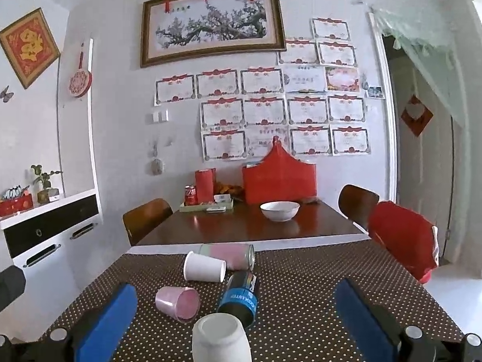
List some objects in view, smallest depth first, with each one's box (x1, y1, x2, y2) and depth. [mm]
1. black and blue bottle: [217, 271, 258, 328]; 406 mm
2. pink plastic cup: [155, 287, 200, 322]; 433 mm
3. white paper cup: [183, 251, 226, 282]; 574 mm
4. pink can: [198, 243, 255, 271]; 617 mm
5. red chair: [368, 201, 439, 284]; 659 mm
6. white bowl: [260, 201, 300, 222]; 1016 mm
7. brown wooden chair: [123, 199, 173, 246]; 1131 mm
8. white cabinet: [3, 193, 106, 341]; 1160 mm
9. potted green plant: [31, 165, 63, 204]; 1173 mm
10. brown wooden chair: [339, 184, 379, 230]; 1181 mm
11. red can: [184, 185, 198, 206]; 1442 mm

